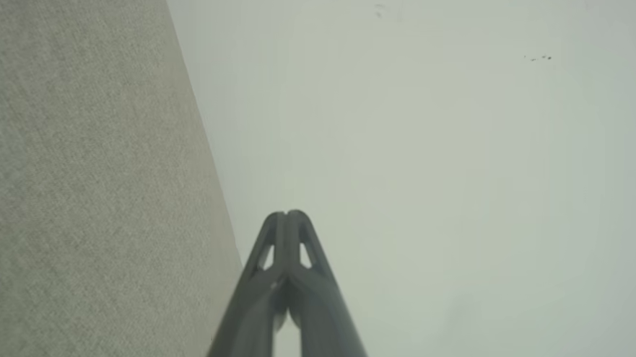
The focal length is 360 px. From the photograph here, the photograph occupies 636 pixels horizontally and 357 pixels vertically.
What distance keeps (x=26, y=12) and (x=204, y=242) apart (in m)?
0.26

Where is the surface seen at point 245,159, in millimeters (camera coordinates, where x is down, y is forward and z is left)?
(-37, 694, 144)

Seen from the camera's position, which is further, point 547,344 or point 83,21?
point 547,344

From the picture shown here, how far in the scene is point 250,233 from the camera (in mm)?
781

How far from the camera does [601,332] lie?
37.31 inches

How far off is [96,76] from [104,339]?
165 millimetres

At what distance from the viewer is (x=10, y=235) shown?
0.492 ft

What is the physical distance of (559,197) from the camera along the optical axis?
760mm

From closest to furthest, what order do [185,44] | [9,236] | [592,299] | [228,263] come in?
[9,236] < [228,263] < [185,44] < [592,299]

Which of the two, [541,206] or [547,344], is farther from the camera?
[547,344]

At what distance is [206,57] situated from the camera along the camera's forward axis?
1.944ft

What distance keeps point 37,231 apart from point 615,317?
1.27 metres

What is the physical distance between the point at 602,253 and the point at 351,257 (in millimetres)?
598

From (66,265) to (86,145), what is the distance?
72mm

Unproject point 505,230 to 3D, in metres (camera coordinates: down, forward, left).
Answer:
(0.117, 0.805, -0.421)

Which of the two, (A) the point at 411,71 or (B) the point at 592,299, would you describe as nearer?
(A) the point at 411,71

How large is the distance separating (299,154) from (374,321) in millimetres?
553

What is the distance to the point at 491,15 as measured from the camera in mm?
575

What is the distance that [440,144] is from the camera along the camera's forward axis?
27.17 inches

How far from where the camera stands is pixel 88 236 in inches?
7.83

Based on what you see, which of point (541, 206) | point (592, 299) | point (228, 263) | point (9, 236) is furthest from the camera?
point (592, 299)

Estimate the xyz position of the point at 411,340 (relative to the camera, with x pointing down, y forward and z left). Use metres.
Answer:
(0.469, 1.012, -0.269)

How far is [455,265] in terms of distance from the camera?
85.9 centimetres
